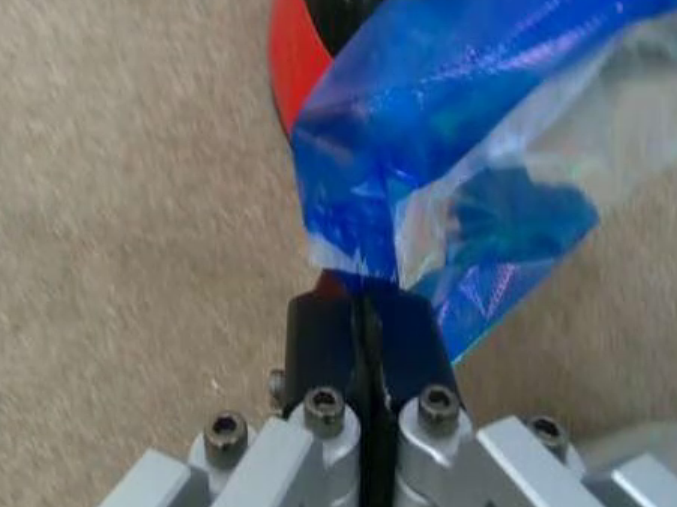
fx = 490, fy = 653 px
does pixel (602, 350) exceed 0.22 meters in distance from the camera
Write 1 for yes and 0 for no.
1
Depth of pixel (216, 177) from the viewer? No need to be exact.
0.40 meters.
Looking at this photo, what's the depth of pixel (15, 89)? No need to be exact.
0.36 meters.
How far back from pixel (5, 458) is pixel (141, 24) along the optical axis? No need to be exact.
0.07 meters.
Along the viewing direction, how far away is pixel (176, 8)? No need to be exact.
0.40 meters.
What is the distance between the camera and pixel (144, 69)? No need to be exact.
0.39 meters.
